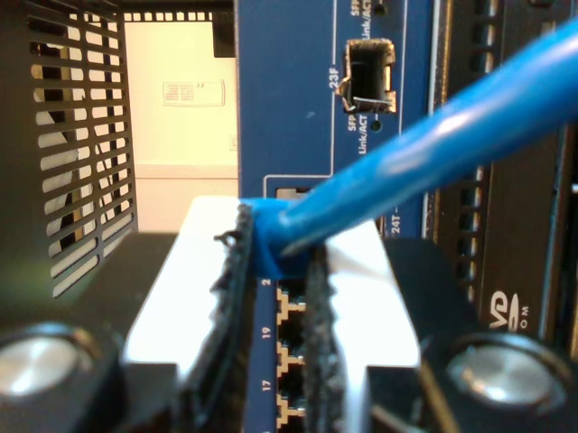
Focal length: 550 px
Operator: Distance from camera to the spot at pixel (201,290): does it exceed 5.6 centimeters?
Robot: Yes
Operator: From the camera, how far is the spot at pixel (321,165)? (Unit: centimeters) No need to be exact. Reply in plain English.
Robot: The distance from the camera to the spot at pixel (321,165) is 13 centimeters.
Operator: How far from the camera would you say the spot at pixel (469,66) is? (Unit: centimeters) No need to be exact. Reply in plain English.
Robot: The range from the camera to the spot at pixel (469,66) is 12 centimeters.
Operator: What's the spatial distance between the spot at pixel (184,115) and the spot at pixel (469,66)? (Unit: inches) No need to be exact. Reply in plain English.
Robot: The distance of the spot at pixel (184,115) from the spot at pixel (469,66) is about 106 inches.
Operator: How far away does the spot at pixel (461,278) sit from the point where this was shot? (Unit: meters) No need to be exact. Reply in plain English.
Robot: The spot at pixel (461,278) lies at roughly 0.13 meters from the camera.
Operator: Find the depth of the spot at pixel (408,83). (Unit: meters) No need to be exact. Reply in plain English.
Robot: The distance between the lens and the spot at pixel (408,83) is 0.13 meters.
